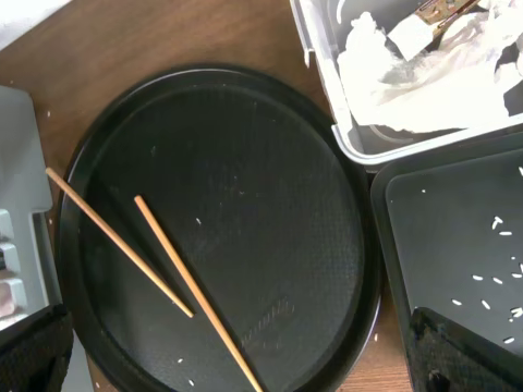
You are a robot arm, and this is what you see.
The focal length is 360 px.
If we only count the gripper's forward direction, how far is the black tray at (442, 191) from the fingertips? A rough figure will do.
I'd say 18cm.
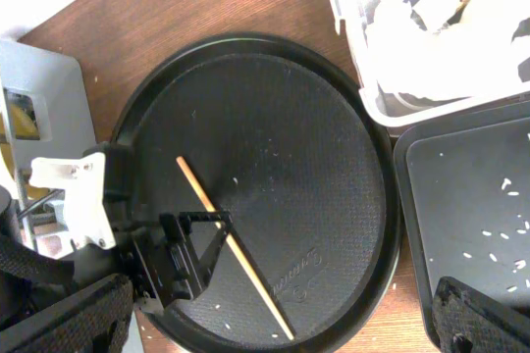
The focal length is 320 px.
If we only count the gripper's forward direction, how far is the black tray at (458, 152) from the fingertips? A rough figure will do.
I'd say 18cm.
